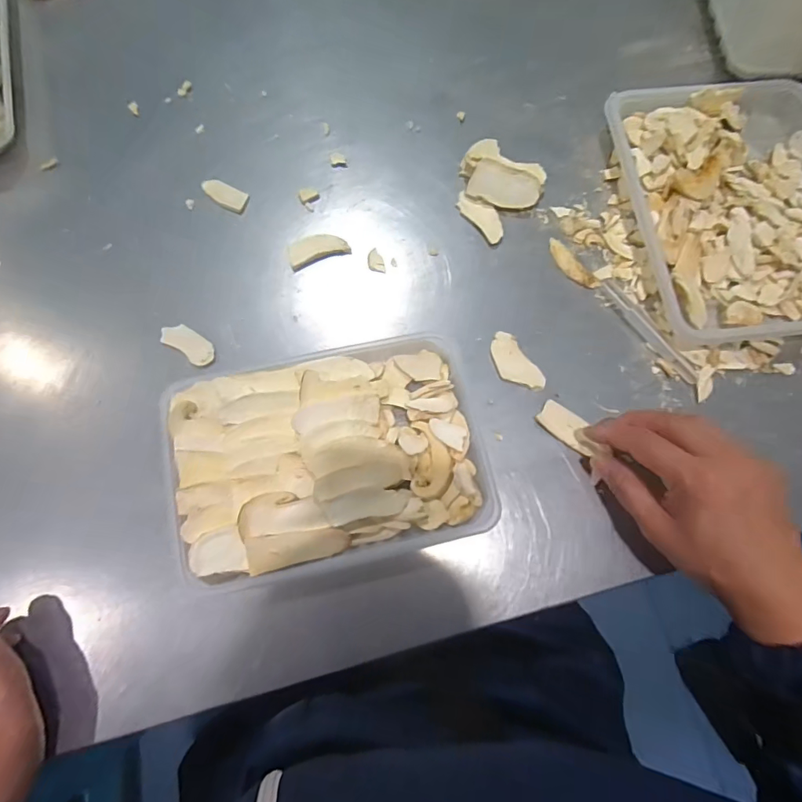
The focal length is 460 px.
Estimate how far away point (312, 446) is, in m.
0.33
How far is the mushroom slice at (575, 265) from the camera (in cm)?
41.0
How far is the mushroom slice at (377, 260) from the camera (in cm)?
40.6
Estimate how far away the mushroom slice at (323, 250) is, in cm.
40.6
